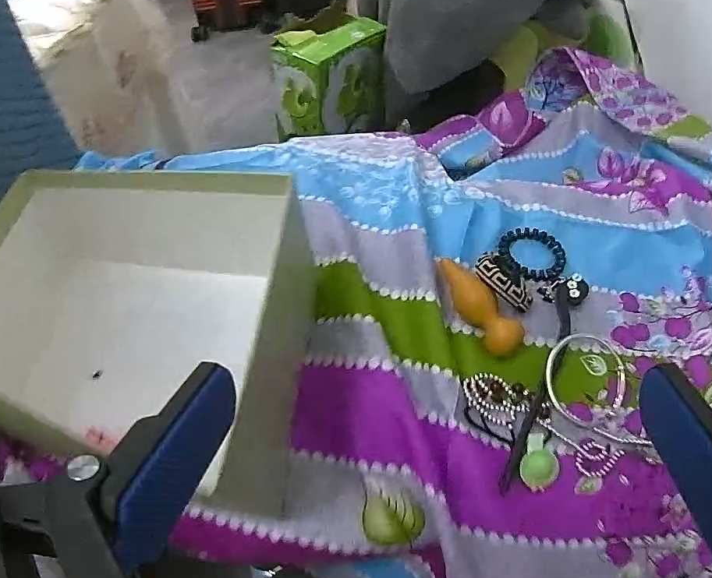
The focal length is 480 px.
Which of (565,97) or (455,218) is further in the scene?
(565,97)

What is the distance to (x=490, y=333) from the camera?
0.310m

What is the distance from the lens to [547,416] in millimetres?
287

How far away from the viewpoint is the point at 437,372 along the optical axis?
0.298m

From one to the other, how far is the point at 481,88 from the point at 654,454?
0.574 meters

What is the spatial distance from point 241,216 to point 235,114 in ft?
3.299

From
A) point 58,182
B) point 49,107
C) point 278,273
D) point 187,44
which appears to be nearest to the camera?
point 278,273

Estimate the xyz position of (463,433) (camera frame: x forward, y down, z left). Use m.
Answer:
(0.277, 0.089, -0.062)

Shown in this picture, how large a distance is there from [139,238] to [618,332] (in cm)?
37.2

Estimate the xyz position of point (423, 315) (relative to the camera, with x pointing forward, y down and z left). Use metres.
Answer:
(0.322, 0.018, -0.045)

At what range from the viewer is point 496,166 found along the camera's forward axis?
0.562 metres

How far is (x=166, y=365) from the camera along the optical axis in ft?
1.080

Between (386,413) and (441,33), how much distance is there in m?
0.533

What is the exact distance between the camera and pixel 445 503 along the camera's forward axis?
247 mm

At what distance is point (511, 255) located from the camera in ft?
1.197

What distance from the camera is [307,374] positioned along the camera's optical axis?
12.38 inches

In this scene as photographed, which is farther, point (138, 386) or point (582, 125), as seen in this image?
point (582, 125)

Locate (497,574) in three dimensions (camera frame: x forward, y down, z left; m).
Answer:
(0.234, 0.168, -0.073)

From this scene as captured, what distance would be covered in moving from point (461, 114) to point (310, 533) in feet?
2.121

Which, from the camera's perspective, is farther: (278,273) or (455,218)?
(455,218)

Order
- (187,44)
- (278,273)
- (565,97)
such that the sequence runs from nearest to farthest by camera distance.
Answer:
(278,273) < (565,97) < (187,44)

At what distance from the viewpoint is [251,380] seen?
210 millimetres
